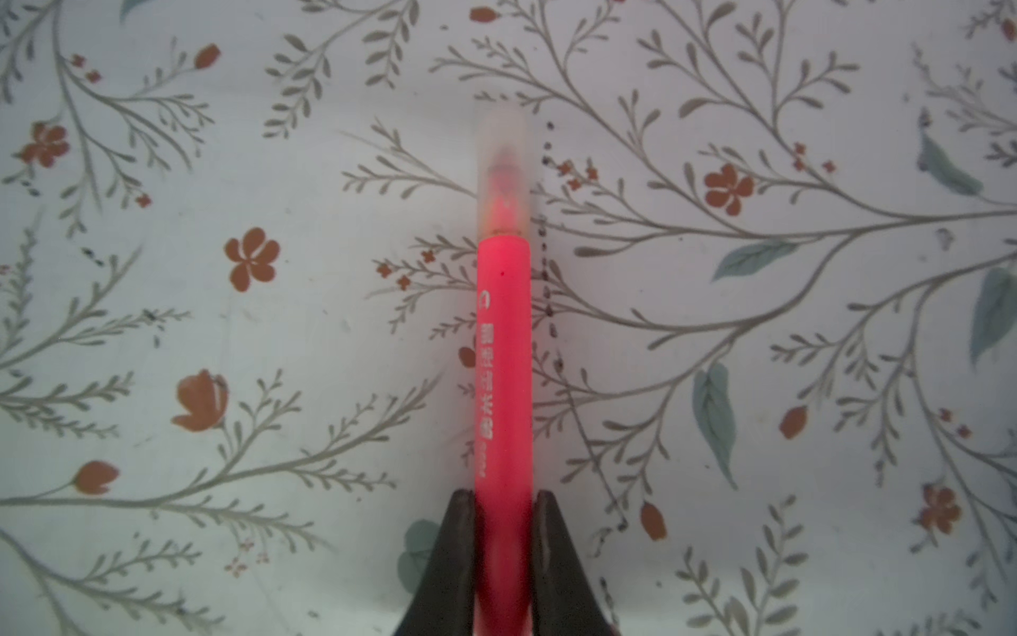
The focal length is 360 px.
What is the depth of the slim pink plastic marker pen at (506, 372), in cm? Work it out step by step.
Physical span ≈ 1.4 cm
Opposite edges: (476, 372), (531, 372)
Span in pixels = 531 − 476 = 55 px
Distance from the camera = focal length × physical span / span in pixels = 360 × 1.4 / 55 = 9.2 cm
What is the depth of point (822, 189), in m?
0.113
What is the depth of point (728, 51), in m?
0.117
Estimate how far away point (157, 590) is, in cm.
9.4
